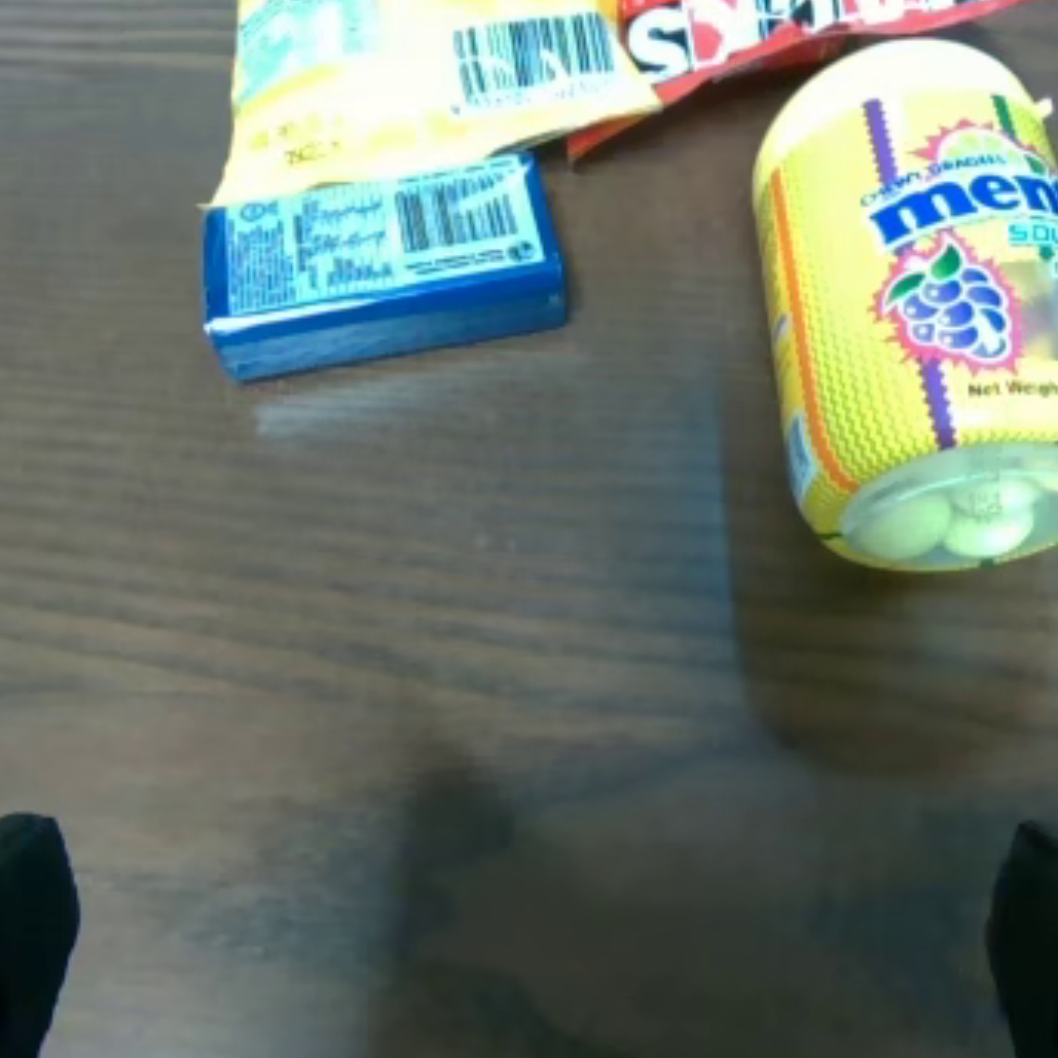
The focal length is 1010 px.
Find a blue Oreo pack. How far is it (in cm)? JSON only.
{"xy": [387, 266], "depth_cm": 21.4}
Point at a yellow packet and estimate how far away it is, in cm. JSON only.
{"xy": [414, 63], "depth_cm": 23.5}
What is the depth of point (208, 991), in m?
0.169
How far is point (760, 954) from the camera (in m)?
0.166
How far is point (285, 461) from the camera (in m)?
0.219
